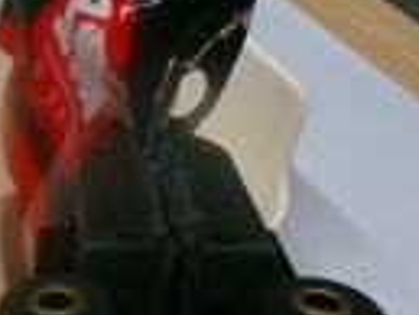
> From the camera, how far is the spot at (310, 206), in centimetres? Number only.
34.5
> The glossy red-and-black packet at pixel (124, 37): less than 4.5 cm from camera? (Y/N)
N
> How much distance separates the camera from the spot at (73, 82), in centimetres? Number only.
11.9
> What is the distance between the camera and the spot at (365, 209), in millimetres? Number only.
349
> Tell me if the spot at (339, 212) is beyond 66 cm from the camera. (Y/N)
N
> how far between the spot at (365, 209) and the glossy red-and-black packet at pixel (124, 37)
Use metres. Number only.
0.258
